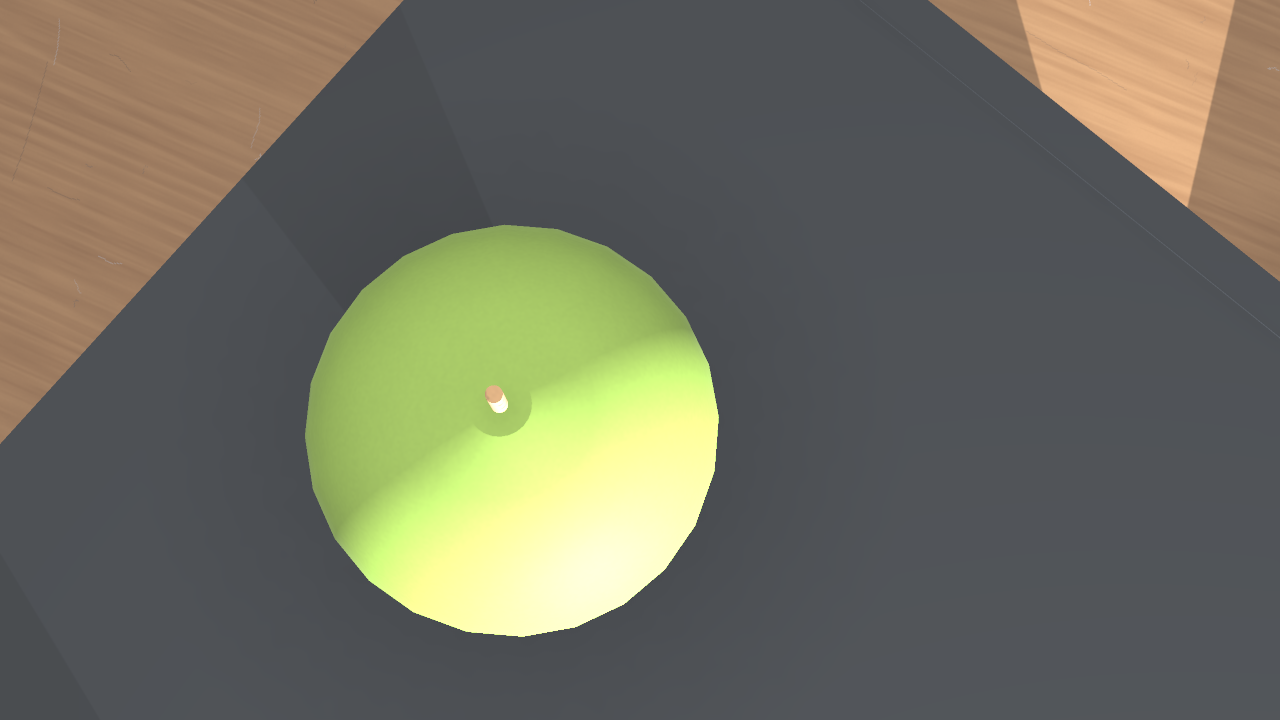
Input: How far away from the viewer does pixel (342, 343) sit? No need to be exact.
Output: 29 cm
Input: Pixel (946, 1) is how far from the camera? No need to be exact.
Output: 81 cm
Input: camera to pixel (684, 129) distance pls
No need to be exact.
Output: 35 cm
